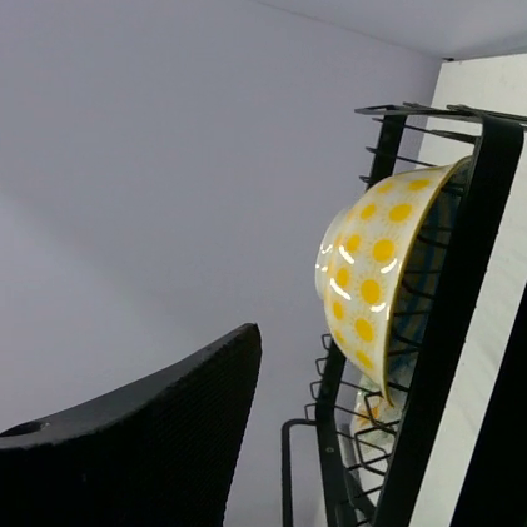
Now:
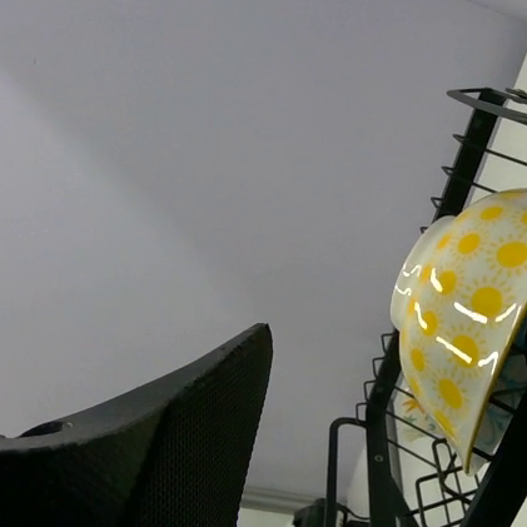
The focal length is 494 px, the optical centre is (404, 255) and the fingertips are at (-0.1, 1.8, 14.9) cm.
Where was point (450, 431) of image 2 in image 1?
[368, 365]
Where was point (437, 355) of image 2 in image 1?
[351, 301]
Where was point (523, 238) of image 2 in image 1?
[408, 200]
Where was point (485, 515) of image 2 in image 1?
[408, 442]
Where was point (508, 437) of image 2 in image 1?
[418, 370]
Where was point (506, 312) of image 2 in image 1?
[397, 254]
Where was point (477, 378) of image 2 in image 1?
[381, 311]
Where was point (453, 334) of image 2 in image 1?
[361, 281]
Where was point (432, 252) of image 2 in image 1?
[342, 225]
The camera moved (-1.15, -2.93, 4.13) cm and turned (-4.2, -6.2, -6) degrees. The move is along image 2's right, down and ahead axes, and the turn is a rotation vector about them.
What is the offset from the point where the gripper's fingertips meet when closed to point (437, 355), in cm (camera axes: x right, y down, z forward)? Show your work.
Match in image 1: (351, 301)
Lens distortion: small
With the camera's turn undone = (351, 301) rotated by (4.2, 6.2, 6) degrees = (402, 262)
Disparity in y = 262 - 355 = -93 px
Pixels from centre = 262 - 255 = 7 px
Depth = (focal length × move down - pixels from centre × move ahead) / disparity = (494 × (-2.93) - 7 × 4.13) / (-93) = (-1447.42 - 28.91) / (-93) = -1476.33 / (-93) = 15.9 cm
Right of the camera = (x - centre x) × depth / focal length = (437 - 404) × 15.9 / 494 = 1.1 cm
Down from the camera = (y - centre y) × depth / focal length = (355 - 255) × 15.9 / 494 = 3.2 cm
Offset = (right, down, depth) - fingertips = (1.1, 3.2, 15.9) - (-0.1, 1.8, 14.9) = (1.2, 1.4, 1.0) cm
Between the fingers? maybe
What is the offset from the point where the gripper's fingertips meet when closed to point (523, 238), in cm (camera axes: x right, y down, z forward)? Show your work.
Match in image 1: (408, 200)
Lens distortion: small
With the camera's turn undone = (408, 200) rotated by (4.2, 6.2, 6) degrees = (470, 166)
Disparity in y = 166 - 238 = -72 px
Pixels from centre = 166 - 255 = -89 px
Depth = (focal length × move down - pixels from centre × move ahead) / disparity = (494 × (-2.93) - (-89) × 4.13) / (-72) = (-1447.42 - (-367.57)) / (-72) = -1079.85 / (-72) = 15.0 cm
Right of the camera = (x - centre x) × depth / focal length = (523 - 404) × 15.0 / 494 = 3.6 cm
Down from the camera = (y - centre y) × depth / focal length = (238 - 255) × 15.0 / 494 = -0.5 cm
Offset = (right, down, depth) - fingertips = (3.6, -0.5, 15.0) - (-0.1, 1.8, 14.9) = (3.7, -2.3, 0.1) cm
Between the fingers? no
